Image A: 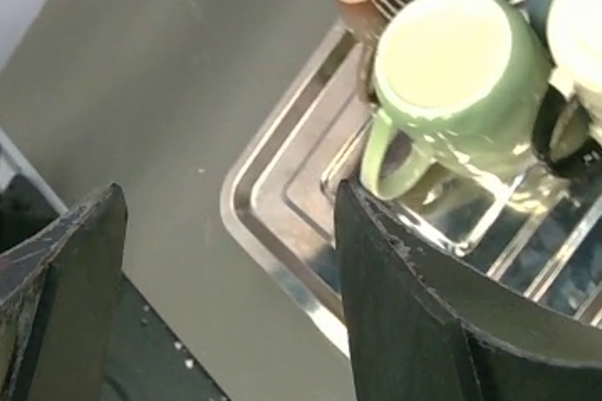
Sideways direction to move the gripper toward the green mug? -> right
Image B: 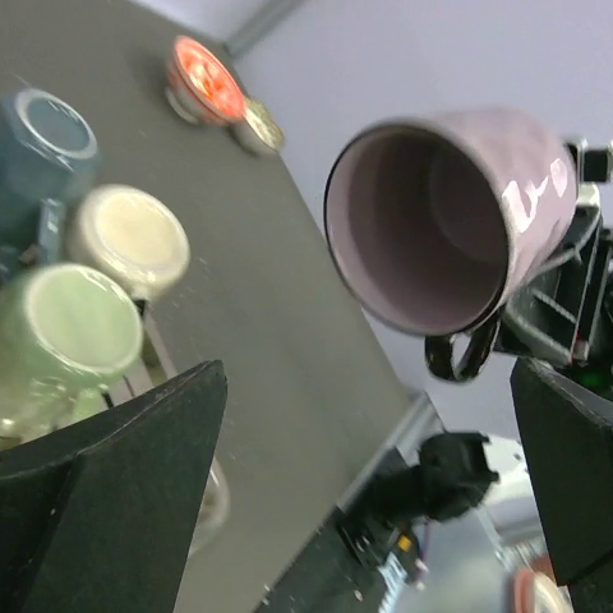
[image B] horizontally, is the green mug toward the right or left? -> left
